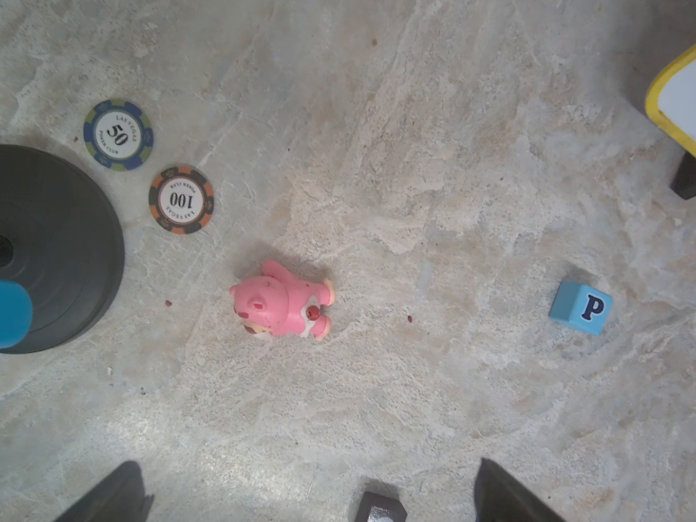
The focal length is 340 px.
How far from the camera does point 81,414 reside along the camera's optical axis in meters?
0.20

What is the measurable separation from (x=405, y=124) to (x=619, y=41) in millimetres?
174

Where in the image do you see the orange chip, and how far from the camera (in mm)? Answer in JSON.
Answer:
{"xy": [182, 200], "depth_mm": 207}

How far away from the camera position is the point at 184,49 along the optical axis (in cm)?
20.9

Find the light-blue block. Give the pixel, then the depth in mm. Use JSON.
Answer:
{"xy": [580, 306], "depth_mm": 261}

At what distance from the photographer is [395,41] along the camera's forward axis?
0.794 ft

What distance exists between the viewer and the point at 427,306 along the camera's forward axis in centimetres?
25.3

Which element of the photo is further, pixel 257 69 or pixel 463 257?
pixel 463 257

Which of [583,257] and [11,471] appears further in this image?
[583,257]

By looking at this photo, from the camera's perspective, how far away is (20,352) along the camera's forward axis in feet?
0.58

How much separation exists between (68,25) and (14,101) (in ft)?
0.17

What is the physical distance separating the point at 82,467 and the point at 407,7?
0.35 metres

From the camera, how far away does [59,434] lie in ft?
0.63

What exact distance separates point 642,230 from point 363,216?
0.22m

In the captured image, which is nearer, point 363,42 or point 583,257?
point 363,42

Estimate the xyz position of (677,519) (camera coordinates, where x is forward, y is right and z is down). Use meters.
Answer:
(0.314, 0.276, 0.205)

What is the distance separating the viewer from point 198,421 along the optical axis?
8.44 inches

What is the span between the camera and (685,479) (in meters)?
0.32

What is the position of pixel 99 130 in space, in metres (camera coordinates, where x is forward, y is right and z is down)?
(0.196, -0.150, -0.074)
